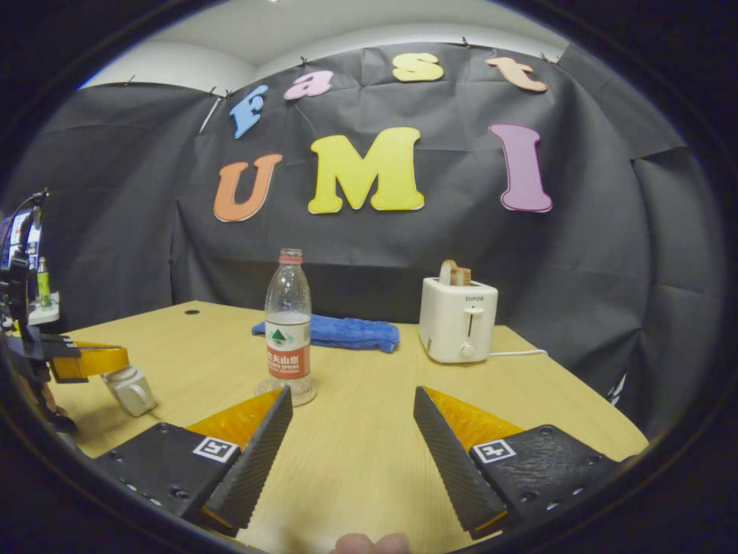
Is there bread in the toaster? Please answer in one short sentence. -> Yes, there is bread in the toaster.
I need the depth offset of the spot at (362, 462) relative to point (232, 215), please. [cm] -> -63.8 cm.
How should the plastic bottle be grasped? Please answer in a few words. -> Gently around its body, without crushing it.
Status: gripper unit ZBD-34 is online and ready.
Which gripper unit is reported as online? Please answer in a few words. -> Unit ZBD-34.
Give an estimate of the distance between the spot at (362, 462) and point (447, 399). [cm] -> 15.4 cm.
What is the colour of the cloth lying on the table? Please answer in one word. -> Blue
